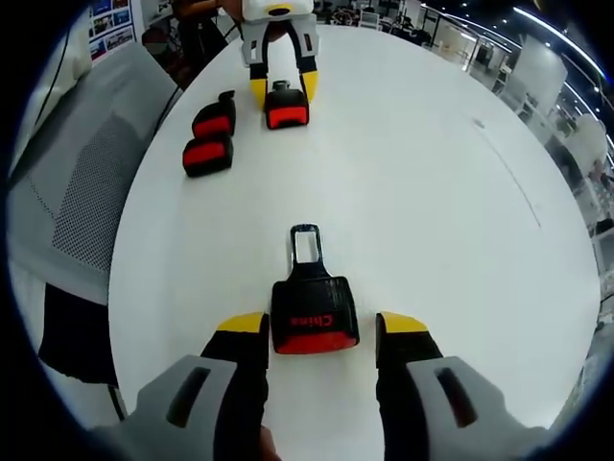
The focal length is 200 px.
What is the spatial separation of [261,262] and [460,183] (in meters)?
0.250

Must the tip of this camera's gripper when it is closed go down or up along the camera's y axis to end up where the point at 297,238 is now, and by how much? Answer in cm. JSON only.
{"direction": "up", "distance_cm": 5.6}

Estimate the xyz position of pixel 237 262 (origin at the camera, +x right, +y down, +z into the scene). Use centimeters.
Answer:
(-5.8, 2.5, 15.0)

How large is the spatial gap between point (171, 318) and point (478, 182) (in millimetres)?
385

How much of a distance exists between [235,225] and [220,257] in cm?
3.1

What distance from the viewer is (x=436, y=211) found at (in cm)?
18.3

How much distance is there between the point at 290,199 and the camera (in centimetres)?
18.0

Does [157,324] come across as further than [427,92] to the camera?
No

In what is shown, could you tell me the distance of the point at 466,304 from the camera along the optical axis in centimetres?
13.6

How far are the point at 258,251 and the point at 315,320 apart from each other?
0.073 meters

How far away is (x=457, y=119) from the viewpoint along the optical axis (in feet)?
1.013

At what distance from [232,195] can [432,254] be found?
0.191m

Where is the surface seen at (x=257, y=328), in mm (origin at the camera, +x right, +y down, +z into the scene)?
(-27, 48, 88)

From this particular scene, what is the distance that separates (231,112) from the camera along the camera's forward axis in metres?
0.196

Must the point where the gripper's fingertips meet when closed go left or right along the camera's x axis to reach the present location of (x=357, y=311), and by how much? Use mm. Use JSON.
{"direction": "right", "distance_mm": 28}

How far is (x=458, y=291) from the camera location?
14.3 cm

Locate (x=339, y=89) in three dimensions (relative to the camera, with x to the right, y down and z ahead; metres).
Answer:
(0.048, -0.256, 0.305)

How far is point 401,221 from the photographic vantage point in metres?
0.174

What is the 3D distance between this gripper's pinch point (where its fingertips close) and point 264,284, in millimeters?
49

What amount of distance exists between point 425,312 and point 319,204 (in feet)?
0.424

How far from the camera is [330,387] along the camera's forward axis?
0.109 meters

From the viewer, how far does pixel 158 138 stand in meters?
0.235

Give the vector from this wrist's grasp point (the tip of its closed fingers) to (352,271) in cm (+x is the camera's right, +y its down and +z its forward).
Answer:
(2.6, -3.1, 2.5)

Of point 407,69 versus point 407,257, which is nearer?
point 407,257

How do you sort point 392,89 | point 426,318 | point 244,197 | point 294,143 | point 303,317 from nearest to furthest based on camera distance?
point 303,317 < point 426,318 < point 244,197 < point 294,143 < point 392,89

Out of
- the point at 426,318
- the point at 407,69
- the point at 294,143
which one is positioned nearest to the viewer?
the point at 426,318
